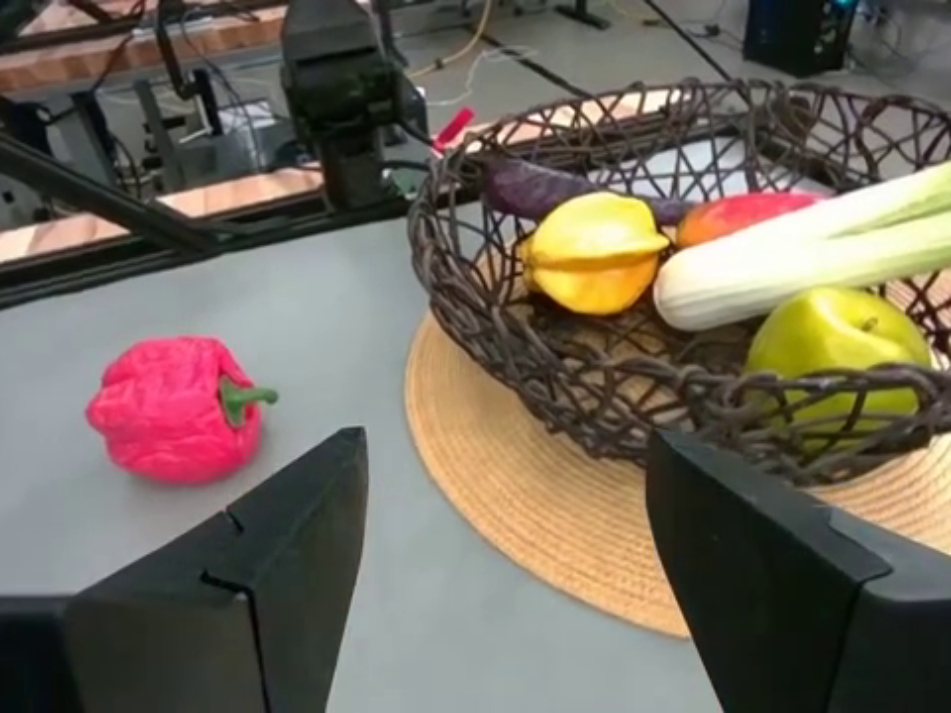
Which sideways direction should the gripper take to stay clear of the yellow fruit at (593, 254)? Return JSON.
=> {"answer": "left"}
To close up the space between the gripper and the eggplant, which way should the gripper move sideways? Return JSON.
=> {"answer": "right"}
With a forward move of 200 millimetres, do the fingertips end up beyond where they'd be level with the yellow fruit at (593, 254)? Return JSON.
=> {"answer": false}
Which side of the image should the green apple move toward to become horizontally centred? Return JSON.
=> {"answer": "left"}
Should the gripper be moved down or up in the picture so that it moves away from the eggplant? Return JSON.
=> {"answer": "down"}
